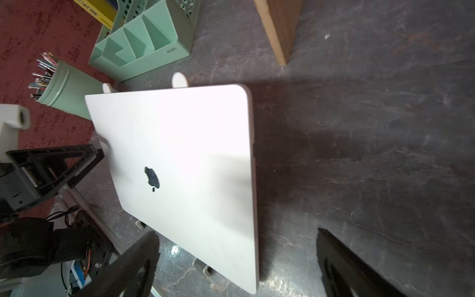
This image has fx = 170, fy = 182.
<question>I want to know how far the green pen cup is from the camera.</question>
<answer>roughly 38.7 cm</answer>
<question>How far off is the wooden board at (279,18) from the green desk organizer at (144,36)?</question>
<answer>roughly 39.7 cm</answer>
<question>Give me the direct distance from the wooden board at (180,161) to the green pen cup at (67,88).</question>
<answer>roughly 41.3 cm</answer>
